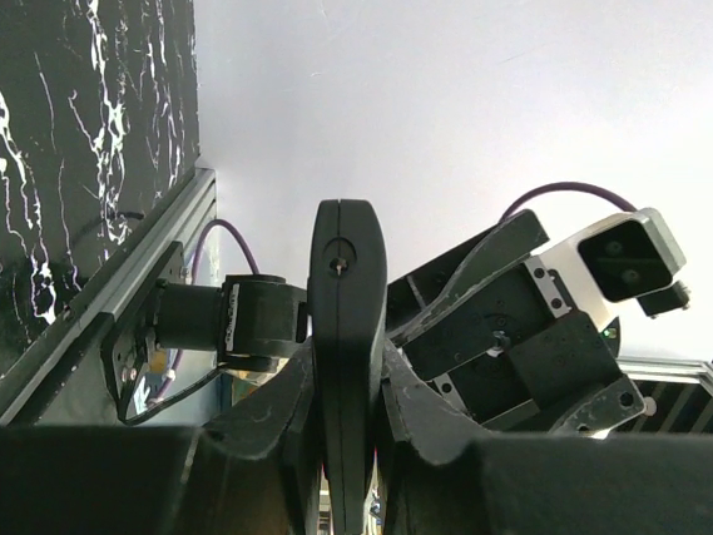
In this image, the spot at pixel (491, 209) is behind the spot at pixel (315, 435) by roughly 67 cm.
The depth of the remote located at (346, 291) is 9 cm.
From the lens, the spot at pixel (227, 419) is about 8 cm away.
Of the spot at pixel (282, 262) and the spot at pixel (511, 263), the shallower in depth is the spot at pixel (511, 263).
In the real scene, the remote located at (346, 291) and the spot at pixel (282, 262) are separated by 73 cm, point to point.
